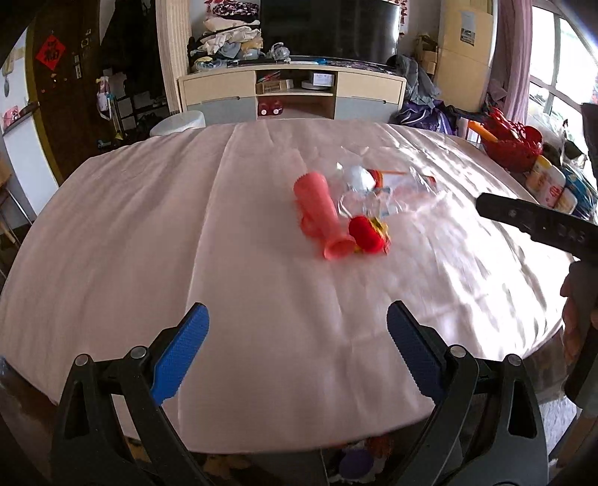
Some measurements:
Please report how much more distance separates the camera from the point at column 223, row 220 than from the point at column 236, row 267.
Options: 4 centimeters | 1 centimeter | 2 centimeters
4 centimeters

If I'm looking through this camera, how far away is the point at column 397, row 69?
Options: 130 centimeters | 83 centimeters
130 centimeters

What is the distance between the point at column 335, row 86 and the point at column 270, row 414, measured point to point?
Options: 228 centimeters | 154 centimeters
154 centimeters

